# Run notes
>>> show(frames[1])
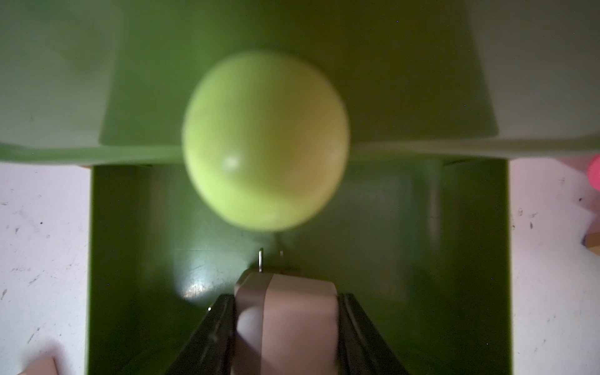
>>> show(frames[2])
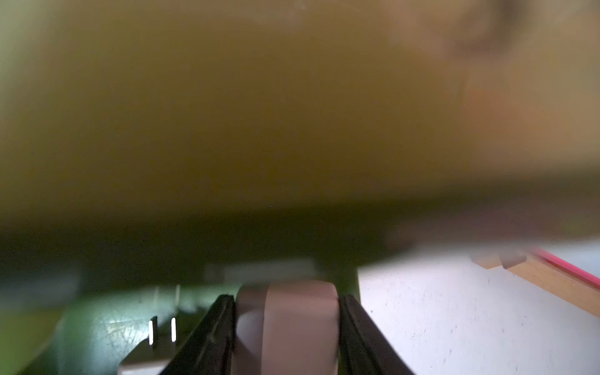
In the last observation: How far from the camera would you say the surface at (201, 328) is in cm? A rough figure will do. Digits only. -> 7
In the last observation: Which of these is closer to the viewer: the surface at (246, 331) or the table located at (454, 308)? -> surface at (246, 331)
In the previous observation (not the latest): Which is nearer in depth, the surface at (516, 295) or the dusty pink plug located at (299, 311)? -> dusty pink plug located at (299, 311)
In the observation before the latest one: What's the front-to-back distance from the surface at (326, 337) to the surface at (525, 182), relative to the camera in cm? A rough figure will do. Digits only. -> 13
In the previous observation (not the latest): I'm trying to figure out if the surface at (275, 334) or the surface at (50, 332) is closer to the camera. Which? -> surface at (275, 334)
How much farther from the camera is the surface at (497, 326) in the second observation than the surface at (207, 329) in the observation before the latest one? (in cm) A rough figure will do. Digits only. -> 15
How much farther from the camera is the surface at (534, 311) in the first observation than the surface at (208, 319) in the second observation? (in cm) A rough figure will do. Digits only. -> 12
